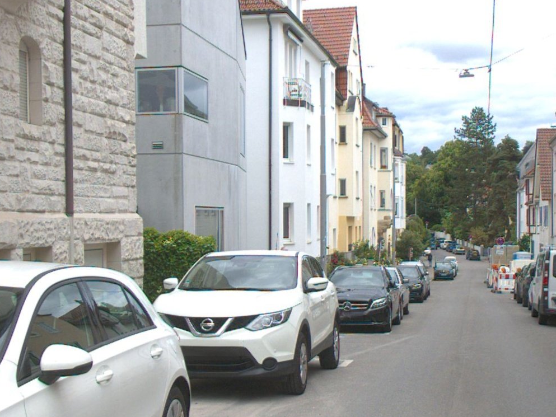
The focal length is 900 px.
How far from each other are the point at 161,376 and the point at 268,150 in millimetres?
30989

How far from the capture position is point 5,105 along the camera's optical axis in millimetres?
11390

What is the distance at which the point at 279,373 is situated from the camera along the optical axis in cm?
948

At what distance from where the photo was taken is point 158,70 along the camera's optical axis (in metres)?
22.6

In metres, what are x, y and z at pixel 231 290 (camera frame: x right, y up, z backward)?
(-0.53, -0.90, -10.32)

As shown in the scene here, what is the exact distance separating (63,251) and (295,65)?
28225mm

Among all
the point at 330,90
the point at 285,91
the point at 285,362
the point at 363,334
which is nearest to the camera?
the point at 285,362

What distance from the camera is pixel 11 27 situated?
11.6 m

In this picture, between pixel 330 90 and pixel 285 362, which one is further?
pixel 330 90

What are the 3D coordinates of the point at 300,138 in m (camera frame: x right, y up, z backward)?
(0.96, 2.74, -37.54)

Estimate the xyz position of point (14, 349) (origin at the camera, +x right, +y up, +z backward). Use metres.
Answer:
(-1.20, -0.61, -4.10)

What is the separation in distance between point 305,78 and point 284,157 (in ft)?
14.1

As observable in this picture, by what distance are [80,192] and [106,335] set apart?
8802 millimetres

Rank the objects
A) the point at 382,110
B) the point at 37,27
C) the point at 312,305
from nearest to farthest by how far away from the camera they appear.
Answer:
the point at 312,305 < the point at 37,27 < the point at 382,110

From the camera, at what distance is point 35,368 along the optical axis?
162 inches

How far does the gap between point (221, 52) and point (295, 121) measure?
1187 centimetres

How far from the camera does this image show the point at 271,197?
36257 mm

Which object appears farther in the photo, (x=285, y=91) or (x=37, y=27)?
(x=285, y=91)

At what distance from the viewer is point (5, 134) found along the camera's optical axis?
1144 cm

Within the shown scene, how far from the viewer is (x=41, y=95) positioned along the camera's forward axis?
1250 cm

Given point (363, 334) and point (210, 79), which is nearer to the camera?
point (363, 334)

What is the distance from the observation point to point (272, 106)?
119 ft

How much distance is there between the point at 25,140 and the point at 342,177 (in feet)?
148
